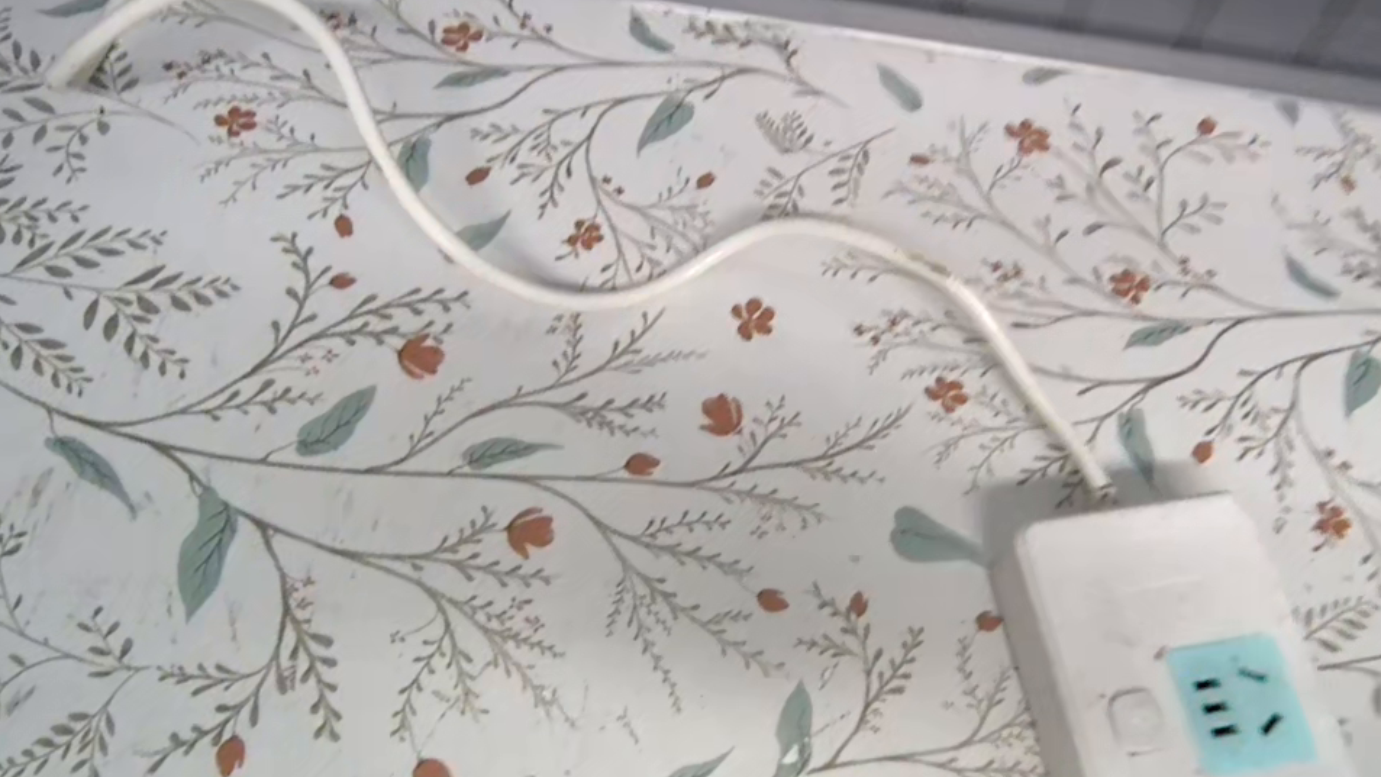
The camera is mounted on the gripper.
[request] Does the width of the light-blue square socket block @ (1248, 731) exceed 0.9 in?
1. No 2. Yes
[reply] 2
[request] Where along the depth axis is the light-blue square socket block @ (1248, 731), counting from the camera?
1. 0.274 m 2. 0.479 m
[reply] 1
